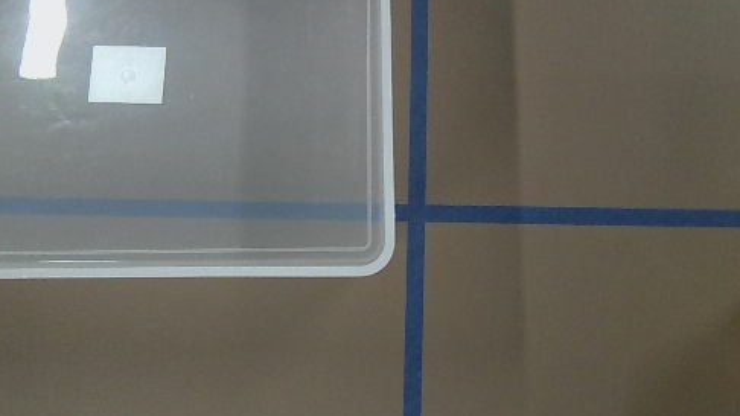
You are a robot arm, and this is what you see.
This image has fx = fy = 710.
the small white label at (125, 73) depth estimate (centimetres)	42.1
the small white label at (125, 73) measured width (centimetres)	4.3
